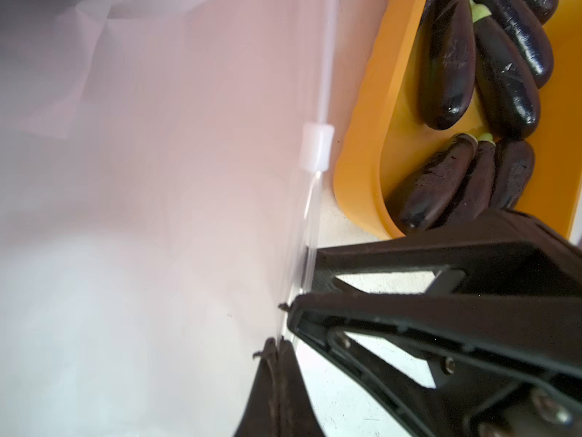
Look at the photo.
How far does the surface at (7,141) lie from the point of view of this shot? 129mm
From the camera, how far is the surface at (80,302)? 146mm
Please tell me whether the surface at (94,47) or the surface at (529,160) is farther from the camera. the surface at (529,160)
